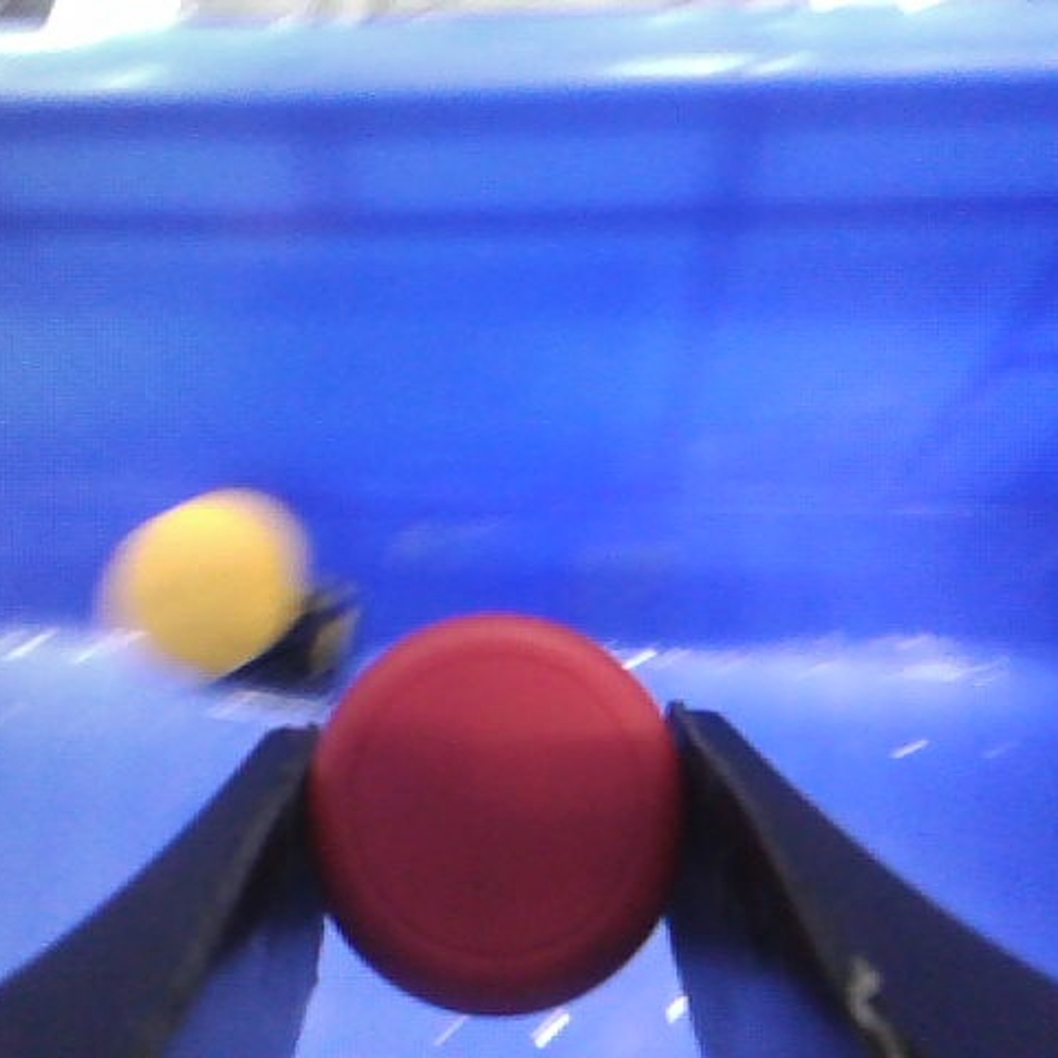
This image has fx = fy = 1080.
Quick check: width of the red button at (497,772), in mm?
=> 32 mm
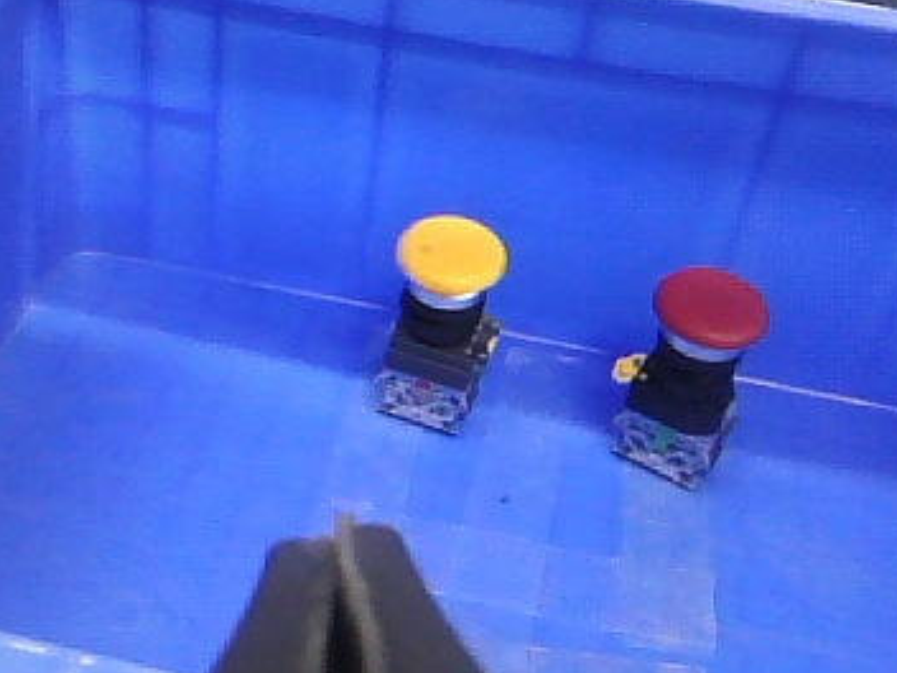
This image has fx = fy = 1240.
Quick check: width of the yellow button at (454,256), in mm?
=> 36 mm
